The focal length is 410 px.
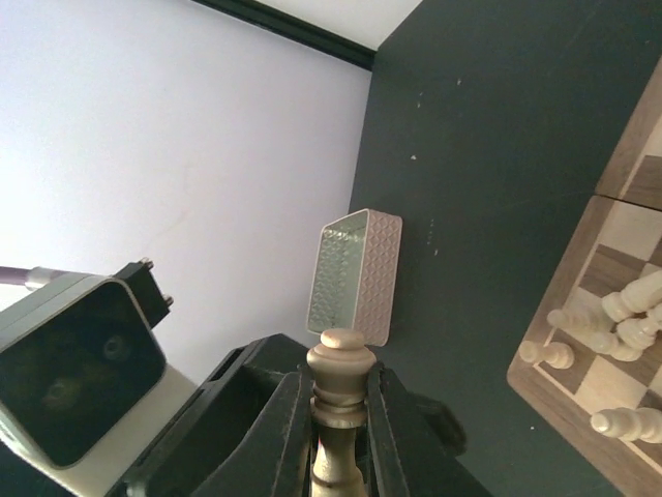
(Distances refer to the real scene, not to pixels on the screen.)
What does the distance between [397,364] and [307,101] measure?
53.3 centimetres

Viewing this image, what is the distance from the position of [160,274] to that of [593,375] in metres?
0.619

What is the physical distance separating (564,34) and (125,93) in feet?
2.084

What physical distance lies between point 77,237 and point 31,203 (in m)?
0.081

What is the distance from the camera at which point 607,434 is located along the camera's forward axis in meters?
0.187

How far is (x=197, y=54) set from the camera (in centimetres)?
71.2

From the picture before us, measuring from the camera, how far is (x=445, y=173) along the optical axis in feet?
1.524

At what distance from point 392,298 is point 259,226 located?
0.320 meters

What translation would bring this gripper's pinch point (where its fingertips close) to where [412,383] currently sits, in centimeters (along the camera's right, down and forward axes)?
(9.1, 11.3, 34.7)

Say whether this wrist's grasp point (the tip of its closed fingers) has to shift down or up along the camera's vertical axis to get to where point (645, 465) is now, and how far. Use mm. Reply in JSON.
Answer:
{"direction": "down", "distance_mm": 76}

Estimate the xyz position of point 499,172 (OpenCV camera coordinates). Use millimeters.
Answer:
(163, -73, 382)

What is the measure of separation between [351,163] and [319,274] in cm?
26.4

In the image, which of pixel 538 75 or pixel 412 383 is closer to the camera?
pixel 538 75

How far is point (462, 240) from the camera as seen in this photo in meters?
0.412

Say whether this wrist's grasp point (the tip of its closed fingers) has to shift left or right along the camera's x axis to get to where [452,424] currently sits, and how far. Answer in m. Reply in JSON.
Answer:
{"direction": "right", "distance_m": 0.033}

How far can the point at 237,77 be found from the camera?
0.735 metres

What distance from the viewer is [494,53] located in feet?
1.394

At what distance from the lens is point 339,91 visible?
2.640ft

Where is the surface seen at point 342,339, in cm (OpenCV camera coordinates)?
(0.4, 2.0, 9.3)

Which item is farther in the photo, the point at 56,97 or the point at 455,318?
the point at 56,97

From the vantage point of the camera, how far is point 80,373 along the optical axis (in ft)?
0.380

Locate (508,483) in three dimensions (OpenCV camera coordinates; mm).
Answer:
(138, 177, 303)

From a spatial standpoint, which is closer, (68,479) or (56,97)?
(68,479)

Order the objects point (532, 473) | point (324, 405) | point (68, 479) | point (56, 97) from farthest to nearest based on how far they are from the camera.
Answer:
point (56, 97) > point (532, 473) > point (68, 479) > point (324, 405)

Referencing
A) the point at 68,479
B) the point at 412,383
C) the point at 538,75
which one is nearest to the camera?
the point at 68,479

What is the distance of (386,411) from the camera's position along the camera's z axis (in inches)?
2.70

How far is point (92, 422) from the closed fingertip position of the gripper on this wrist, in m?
0.079
